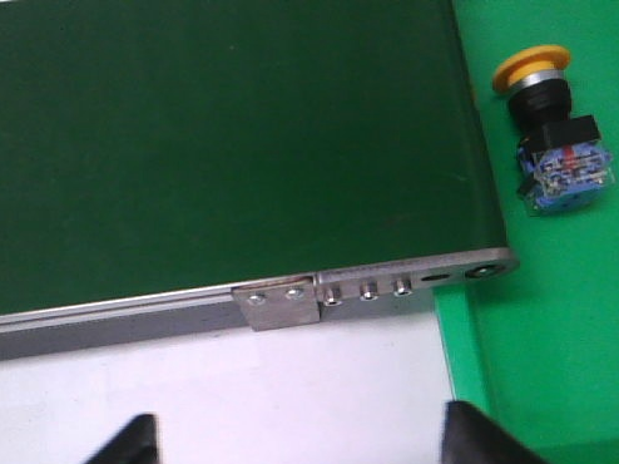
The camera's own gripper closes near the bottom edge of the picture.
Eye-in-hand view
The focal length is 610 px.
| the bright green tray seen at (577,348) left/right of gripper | right |
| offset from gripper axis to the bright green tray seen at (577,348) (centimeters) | 13.0 to the right and 5.7 down |
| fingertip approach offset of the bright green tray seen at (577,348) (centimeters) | 16.1 |
